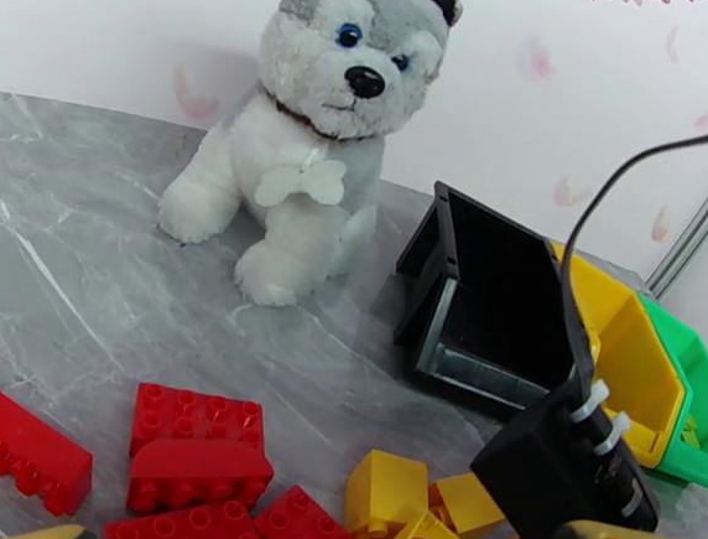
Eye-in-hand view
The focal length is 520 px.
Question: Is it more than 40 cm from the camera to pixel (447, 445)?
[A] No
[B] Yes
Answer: [A]

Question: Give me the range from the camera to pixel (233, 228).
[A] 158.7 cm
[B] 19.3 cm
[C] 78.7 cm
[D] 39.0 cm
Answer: [D]

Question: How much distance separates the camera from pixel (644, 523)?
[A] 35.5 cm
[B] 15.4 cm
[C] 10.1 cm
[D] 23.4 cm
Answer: [B]

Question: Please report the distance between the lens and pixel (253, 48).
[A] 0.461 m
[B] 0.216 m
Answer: [A]

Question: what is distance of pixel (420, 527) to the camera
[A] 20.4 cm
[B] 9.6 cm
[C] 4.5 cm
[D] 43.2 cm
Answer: [A]

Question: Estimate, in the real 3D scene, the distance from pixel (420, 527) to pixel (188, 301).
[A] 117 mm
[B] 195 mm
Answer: [B]

